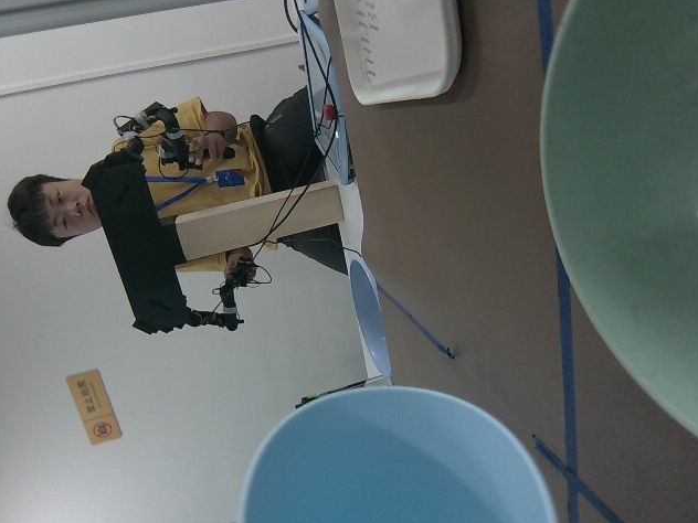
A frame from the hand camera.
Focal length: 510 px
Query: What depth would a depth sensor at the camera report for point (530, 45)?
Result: 25.7 centimetres.
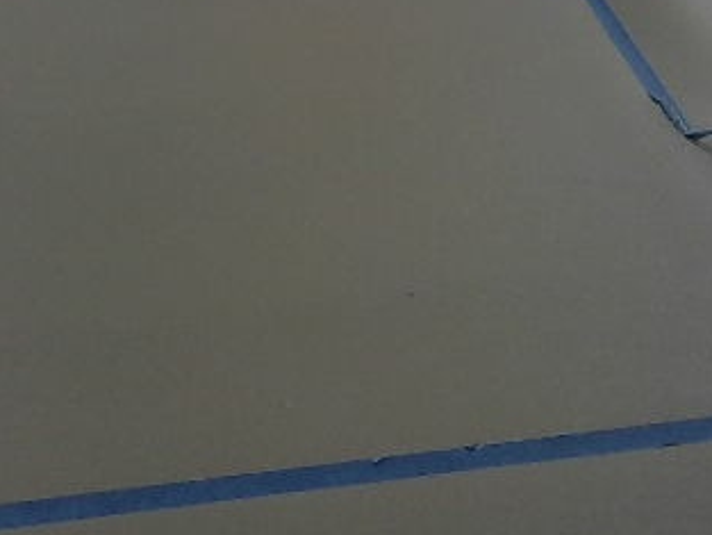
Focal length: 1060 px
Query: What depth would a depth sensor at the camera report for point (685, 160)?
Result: 47.2 centimetres.
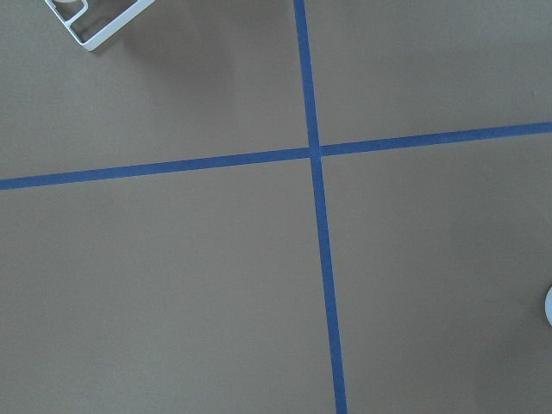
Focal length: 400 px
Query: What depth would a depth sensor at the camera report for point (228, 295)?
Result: 37.6 centimetres.
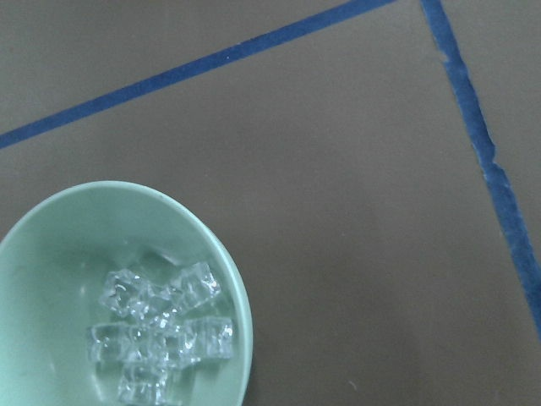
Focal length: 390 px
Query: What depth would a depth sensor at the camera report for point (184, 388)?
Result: 20.1 centimetres.
